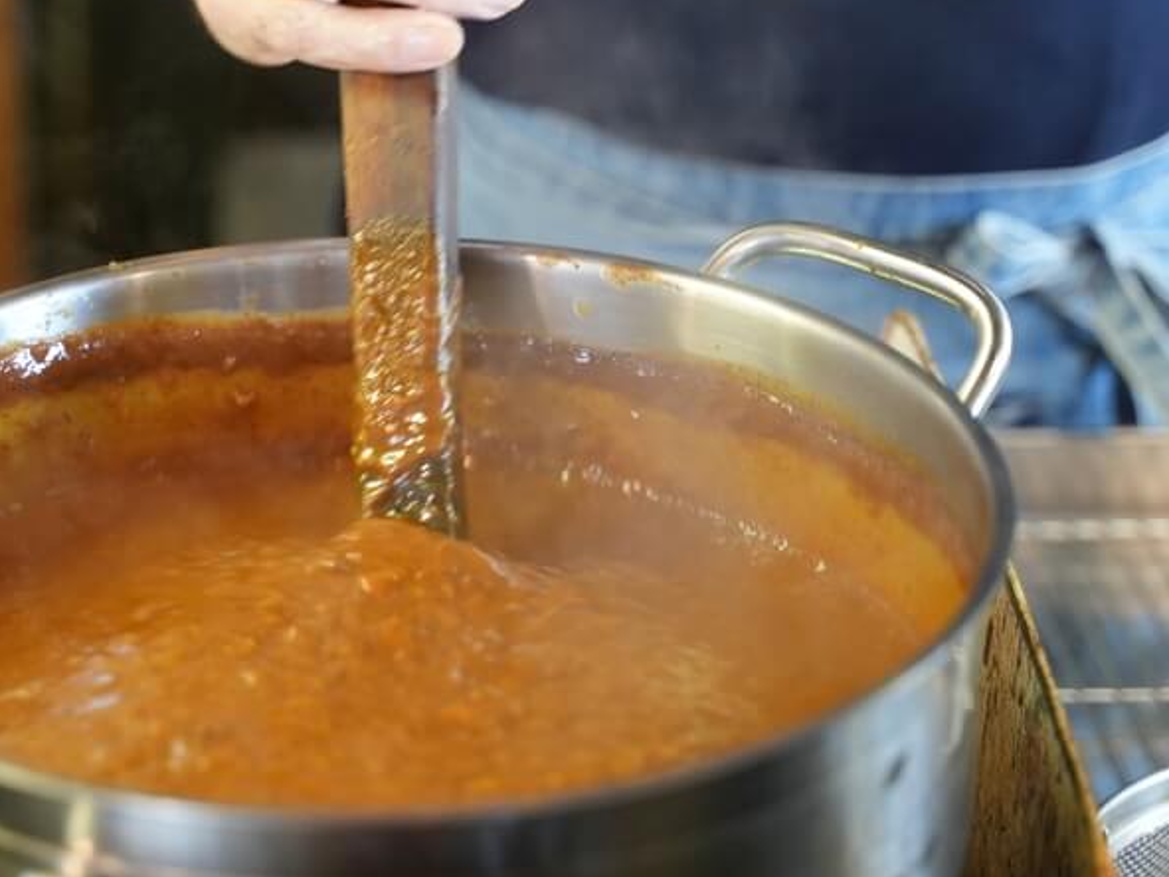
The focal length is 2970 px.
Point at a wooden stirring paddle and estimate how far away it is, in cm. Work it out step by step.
Position in the image: (402, 295)
Endpoints: (394, 78), (414, 521)
Apparent size = sqrt((414 - 394)**2 + (521 - 78)**2) = 443 px
Actual size ~ 15.6 cm
Distance = focal length * actual size / apparent size = 2970 * 15.6 / 443 = 104.6 cm
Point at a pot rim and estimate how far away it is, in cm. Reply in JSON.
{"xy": [283, 814], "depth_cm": 75.1}
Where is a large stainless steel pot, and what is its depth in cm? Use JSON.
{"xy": [210, 860], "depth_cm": 75.9}
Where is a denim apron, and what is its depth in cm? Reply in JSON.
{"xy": [1027, 236], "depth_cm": 134.4}
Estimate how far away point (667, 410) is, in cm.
109.2
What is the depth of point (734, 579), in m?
1.08
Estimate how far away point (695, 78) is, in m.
1.37
